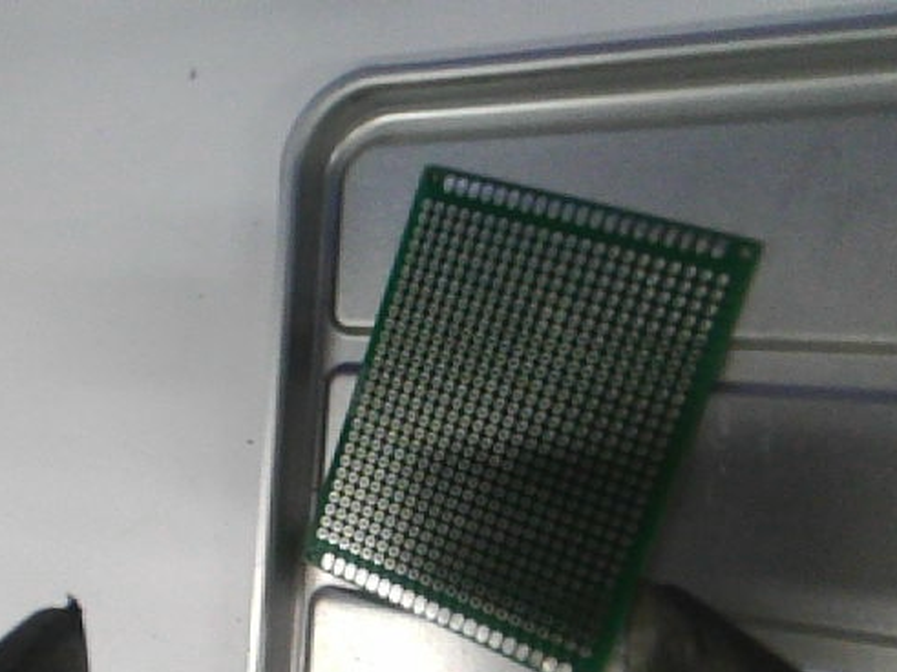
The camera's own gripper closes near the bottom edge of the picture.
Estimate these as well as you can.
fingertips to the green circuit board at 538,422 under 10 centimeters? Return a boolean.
True
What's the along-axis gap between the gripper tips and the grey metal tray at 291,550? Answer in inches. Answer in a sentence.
Along the tool axis, the grey metal tray at 291,550 sits beyond the tool tip by 2.4 inches.
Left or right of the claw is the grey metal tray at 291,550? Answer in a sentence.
Measured against the claw, the grey metal tray at 291,550 lies left.
